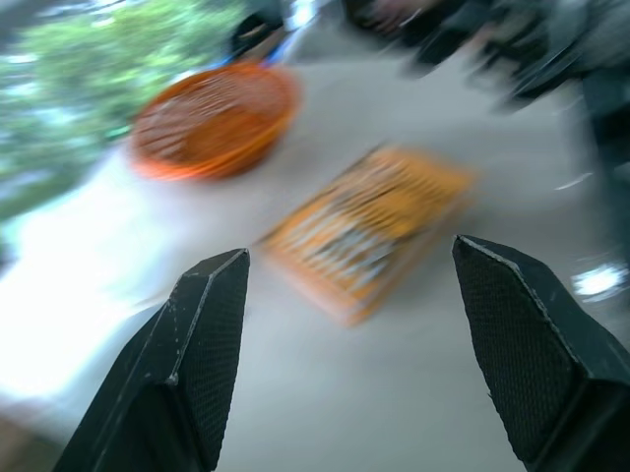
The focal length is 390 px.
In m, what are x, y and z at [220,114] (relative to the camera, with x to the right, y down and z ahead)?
(-0.150, -0.197, 0.619)

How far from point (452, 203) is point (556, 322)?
382 millimetres

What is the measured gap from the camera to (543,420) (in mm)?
65

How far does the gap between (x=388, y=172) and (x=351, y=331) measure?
8.19 inches

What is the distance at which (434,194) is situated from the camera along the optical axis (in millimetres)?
436

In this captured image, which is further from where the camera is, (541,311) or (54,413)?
(54,413)

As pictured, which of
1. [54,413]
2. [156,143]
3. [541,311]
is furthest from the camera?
[156,143]

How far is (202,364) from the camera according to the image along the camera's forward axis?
67mm

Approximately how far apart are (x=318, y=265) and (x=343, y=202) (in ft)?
0.309

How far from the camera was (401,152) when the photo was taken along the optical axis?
0.494 meters

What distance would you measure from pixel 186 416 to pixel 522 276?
0.064m

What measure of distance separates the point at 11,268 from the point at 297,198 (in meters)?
0.394

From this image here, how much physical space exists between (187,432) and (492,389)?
0.202 ft

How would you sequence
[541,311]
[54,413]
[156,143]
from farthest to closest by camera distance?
[156,143] → [54,413] → [541,311]

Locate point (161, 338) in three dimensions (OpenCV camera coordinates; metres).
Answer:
(-0.025, 0.017, 0.064)

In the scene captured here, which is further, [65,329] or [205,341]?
[65,329]

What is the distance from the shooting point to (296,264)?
0.397m

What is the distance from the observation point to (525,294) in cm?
7.0

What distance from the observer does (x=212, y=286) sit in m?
0.074

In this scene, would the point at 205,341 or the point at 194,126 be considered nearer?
the point at 205,341

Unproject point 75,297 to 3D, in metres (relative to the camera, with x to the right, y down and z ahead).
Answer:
(-0.281, 0.071, 0.451)

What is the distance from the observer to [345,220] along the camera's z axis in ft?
1.397

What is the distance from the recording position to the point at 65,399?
0.367 meters
